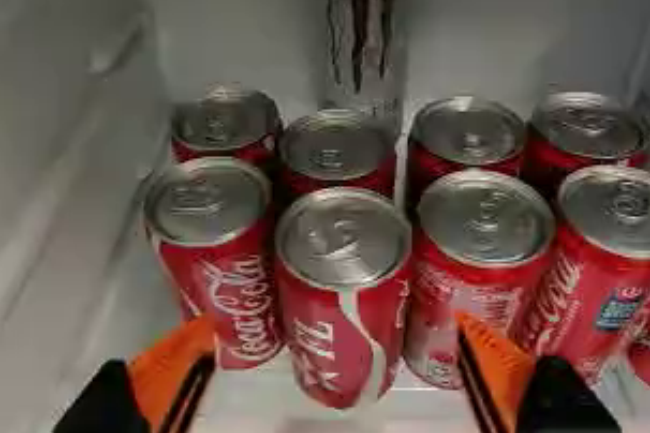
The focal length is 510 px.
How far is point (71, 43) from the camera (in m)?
0.279
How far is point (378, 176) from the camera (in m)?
0.228
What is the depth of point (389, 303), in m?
0.195
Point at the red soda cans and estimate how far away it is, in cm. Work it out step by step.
Position in the image: (320, 326)
Opposite edges: (277, 297), (406, 297)
Apparent size = 406 - 277 = 129 px
Physical size ~ 5.0 cm
Distance = focal length * physical size / apparent size = 510 * 5.0 / 129 = 19.8 cm
